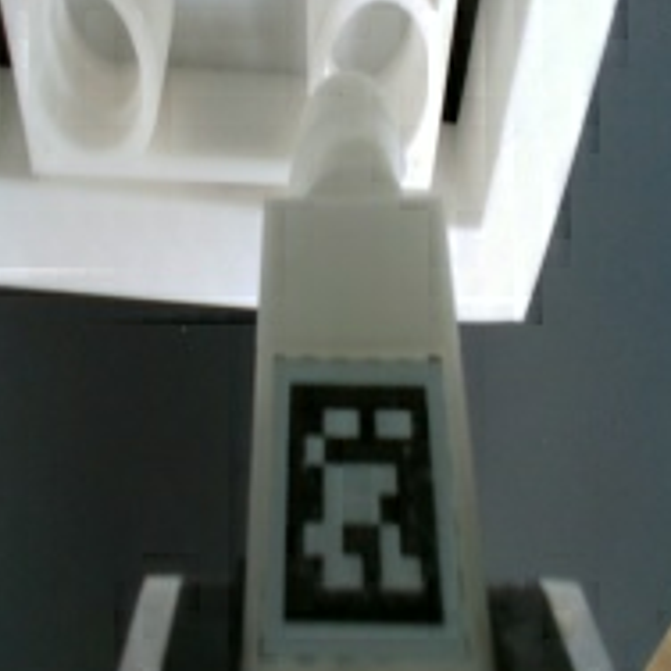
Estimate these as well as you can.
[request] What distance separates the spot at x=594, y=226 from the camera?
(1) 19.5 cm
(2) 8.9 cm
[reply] (1)
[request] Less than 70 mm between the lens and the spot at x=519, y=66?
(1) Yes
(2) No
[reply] (2)
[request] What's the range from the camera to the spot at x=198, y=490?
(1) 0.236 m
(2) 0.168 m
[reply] (1)
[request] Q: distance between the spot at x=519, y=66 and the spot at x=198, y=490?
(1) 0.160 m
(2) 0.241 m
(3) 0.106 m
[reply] (1)
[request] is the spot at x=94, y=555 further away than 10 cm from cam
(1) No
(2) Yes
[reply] (2)
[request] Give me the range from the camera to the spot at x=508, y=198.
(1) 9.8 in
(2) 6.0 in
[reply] (2)
